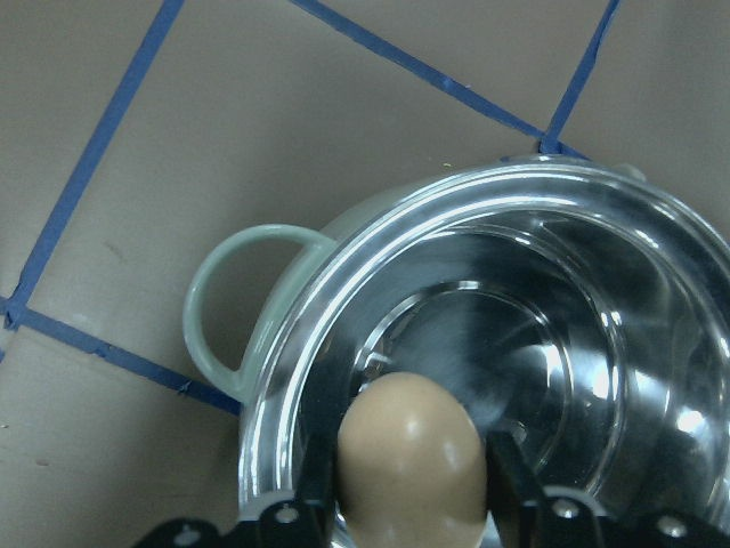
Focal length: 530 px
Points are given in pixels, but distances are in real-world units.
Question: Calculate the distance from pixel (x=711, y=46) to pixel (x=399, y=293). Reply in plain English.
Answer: The distance is about 11.3 in.

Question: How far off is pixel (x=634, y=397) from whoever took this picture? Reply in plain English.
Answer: The depth is 11.4 in.

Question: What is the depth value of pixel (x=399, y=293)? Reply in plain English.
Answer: Depth: 11.5 in.

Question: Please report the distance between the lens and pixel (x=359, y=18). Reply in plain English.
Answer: Its depth is about 12.7 in.

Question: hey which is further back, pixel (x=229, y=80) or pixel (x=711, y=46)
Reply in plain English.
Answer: Pixel (x=711, y=46) sits farther back.

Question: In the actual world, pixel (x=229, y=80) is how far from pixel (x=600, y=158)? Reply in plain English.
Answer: ~9.6 in

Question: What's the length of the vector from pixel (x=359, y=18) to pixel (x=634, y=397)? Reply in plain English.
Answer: Around 10.7 in, point to point.

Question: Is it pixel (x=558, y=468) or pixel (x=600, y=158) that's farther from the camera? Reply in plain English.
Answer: Looks like pixel (x=600, y=158).

